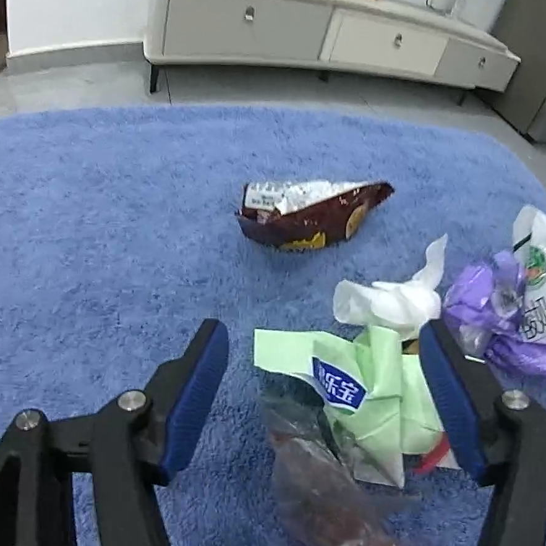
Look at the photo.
Prompt: Is the width of the dark brown snack bag above 0.02m?
1) Yes 2) No
Response: 1)

Prompt: What's the depth of the dark brown snack bag in this frame?
1) 0.426m 2) 0.094m 3) 0.200m
Response: 3)

